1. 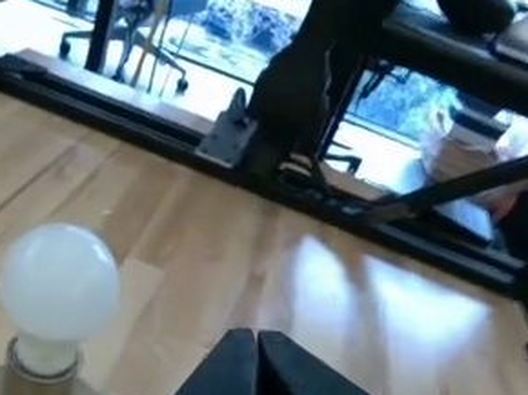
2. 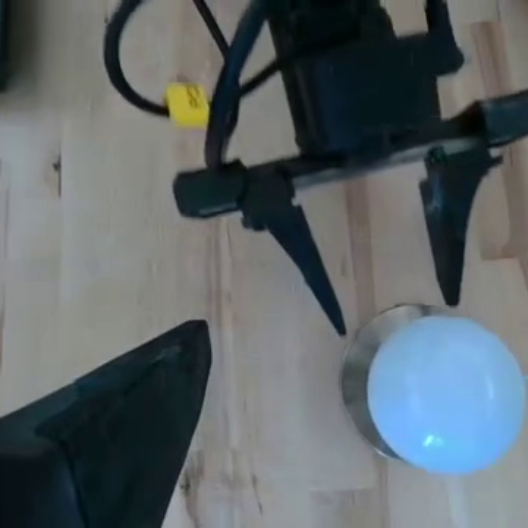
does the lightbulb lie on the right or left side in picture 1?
left

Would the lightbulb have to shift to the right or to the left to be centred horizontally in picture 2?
left

